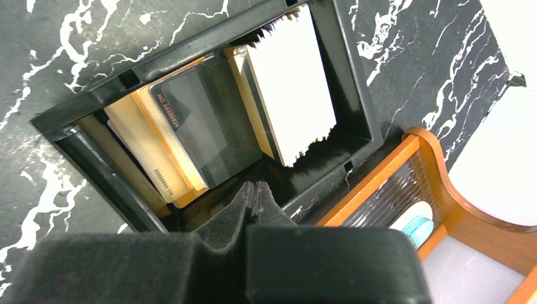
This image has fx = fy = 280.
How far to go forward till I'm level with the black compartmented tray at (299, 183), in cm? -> 2.7
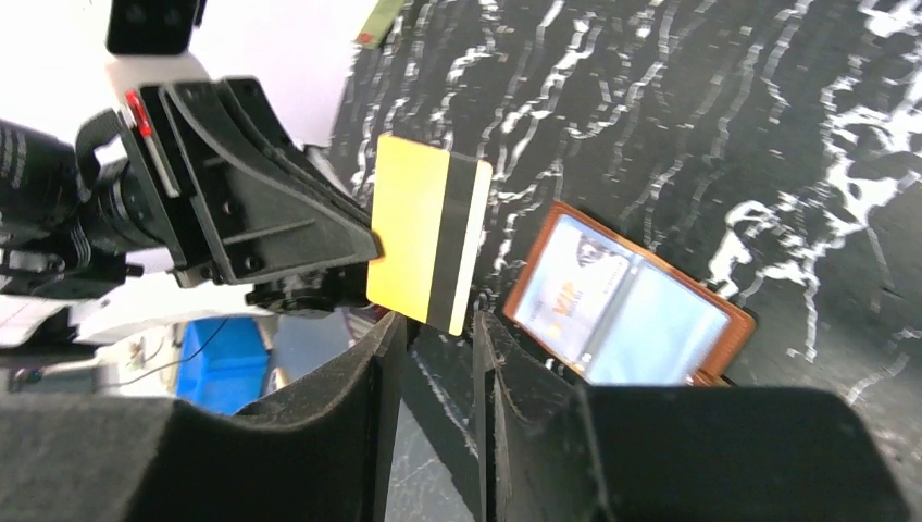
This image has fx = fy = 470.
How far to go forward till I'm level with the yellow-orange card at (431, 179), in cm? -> 7.3
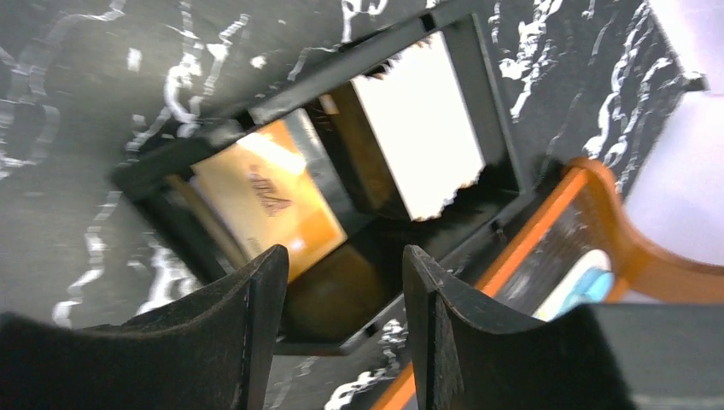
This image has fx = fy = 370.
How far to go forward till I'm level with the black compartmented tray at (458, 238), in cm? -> 3.6
